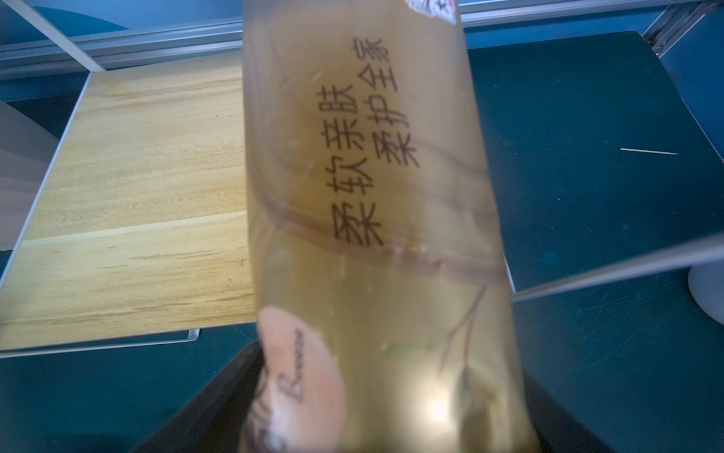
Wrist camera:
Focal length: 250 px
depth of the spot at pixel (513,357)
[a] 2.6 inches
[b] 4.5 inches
a
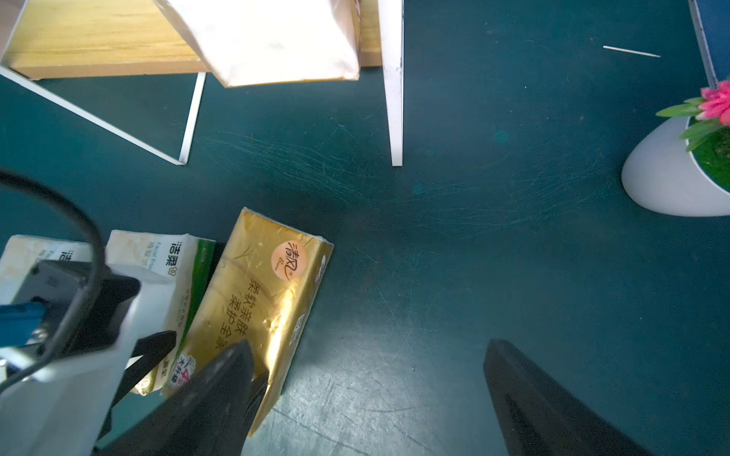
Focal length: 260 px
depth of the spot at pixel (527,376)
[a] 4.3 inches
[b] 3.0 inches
b
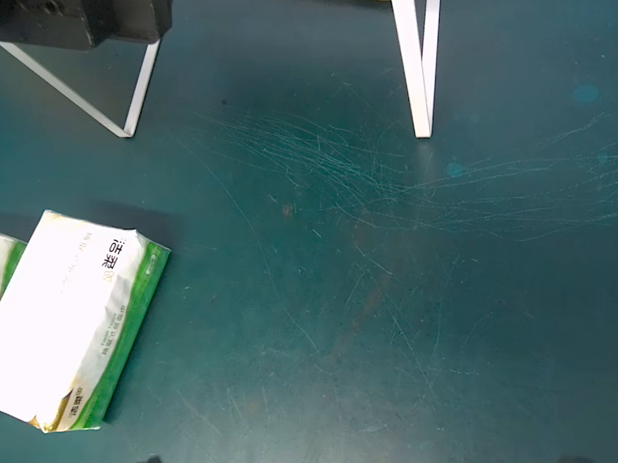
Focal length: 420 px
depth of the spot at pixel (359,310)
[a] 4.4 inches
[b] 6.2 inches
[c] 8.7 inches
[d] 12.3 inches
d
